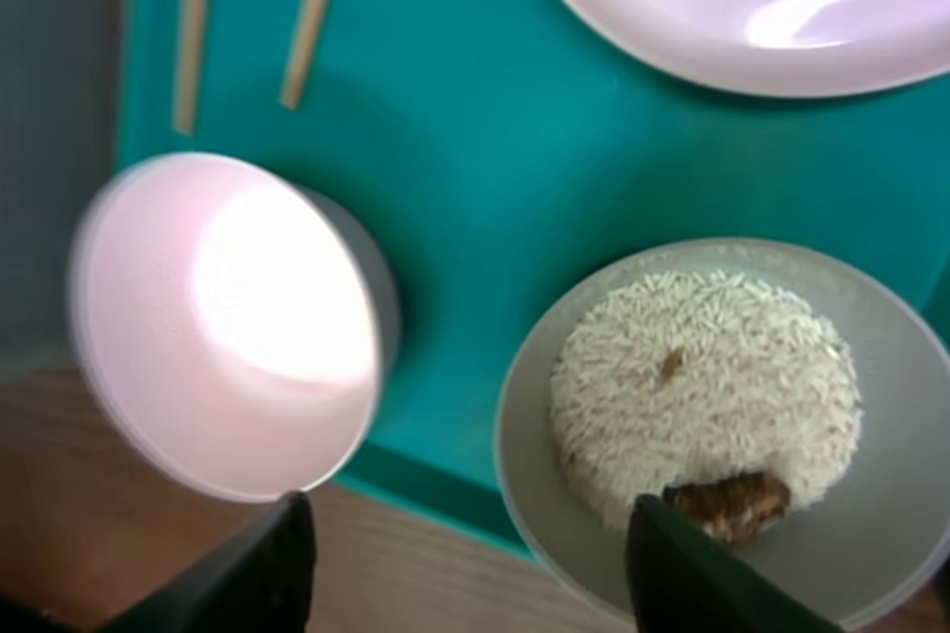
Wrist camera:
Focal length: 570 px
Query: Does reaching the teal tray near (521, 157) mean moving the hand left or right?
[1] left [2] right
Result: 2
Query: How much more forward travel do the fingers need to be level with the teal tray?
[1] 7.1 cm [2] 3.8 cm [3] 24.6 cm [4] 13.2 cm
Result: 4
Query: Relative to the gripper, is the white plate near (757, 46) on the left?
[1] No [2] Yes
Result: 1
